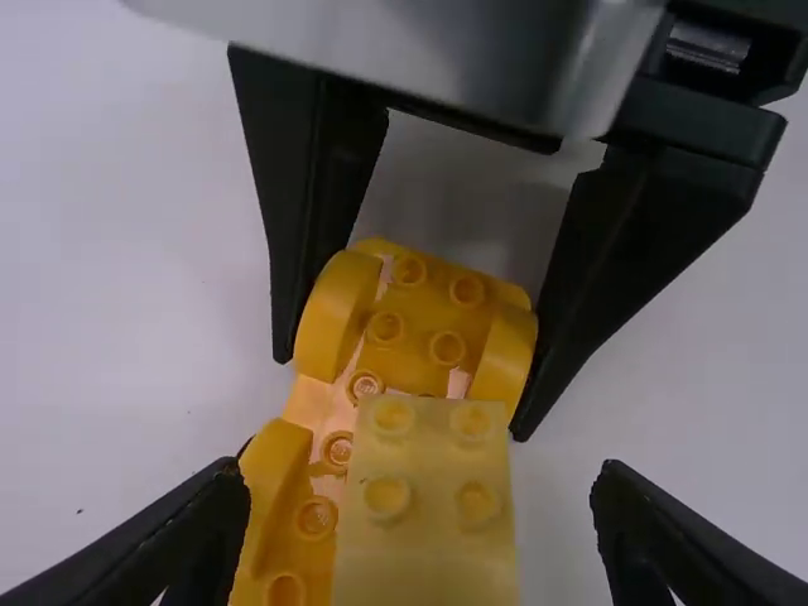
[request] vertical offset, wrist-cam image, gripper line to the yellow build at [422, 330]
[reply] up: 13 mm
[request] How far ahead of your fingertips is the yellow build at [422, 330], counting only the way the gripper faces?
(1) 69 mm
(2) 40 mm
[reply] (2) 40 mm
